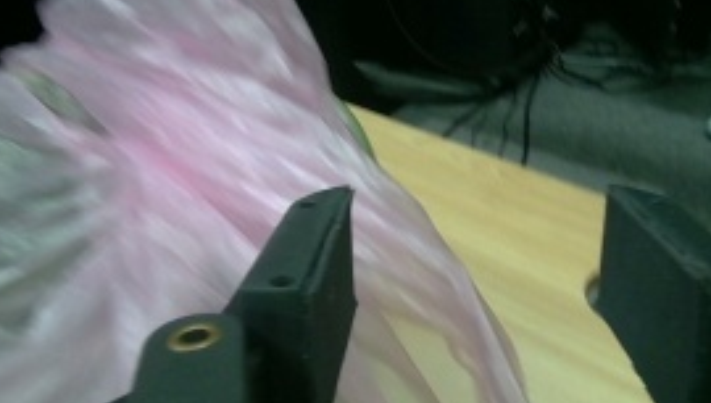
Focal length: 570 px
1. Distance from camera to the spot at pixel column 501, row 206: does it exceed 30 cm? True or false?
True
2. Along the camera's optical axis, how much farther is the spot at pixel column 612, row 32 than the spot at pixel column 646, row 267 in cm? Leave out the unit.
180.7
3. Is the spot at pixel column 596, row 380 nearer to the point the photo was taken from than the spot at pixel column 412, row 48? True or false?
True
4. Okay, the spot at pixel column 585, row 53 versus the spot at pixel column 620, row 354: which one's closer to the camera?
spot at pixel column 620, row 354
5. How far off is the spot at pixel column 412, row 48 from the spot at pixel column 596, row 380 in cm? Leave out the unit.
146.4
